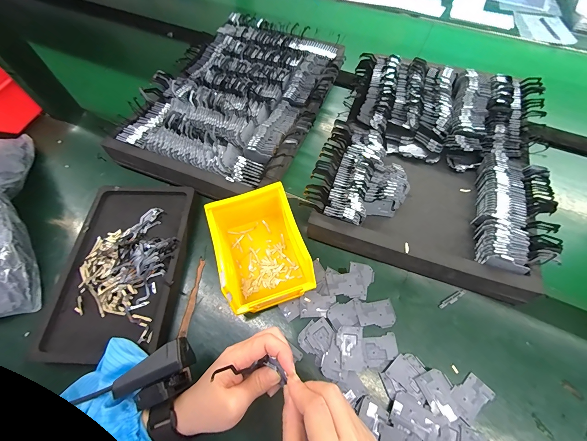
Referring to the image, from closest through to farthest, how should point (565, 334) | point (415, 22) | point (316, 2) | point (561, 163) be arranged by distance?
point (565, 334)
point (561, 163)
point (415, 22)
point (316, 2)

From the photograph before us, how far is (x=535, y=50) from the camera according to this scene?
58.9 cm

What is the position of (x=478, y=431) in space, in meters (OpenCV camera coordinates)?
(0.196, 0.223, 0.282)

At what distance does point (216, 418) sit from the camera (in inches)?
8.85

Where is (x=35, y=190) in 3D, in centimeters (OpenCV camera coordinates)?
(-44.0, -5.2, 45.4)

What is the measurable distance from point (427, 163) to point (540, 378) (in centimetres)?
31.0

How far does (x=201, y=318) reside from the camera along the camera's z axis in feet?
1.14

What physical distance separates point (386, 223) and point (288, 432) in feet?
0.89

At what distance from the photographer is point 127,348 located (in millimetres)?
295

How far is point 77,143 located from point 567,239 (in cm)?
83.2

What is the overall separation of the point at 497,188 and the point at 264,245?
0.34m

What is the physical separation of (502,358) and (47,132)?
0.84 m

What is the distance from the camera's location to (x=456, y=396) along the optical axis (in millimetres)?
296

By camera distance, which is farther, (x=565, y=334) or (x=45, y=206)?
(x=45, y=206)

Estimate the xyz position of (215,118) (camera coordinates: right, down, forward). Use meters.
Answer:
(-0.134, -0.175, 0.456)

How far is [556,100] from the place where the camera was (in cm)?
51.4

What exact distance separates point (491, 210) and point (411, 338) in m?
0.20

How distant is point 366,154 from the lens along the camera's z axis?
398mm

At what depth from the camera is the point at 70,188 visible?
456mm

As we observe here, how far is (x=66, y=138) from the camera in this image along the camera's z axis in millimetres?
515

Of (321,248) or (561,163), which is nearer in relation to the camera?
(321,248)

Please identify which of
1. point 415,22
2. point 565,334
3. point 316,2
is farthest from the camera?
point 316,2
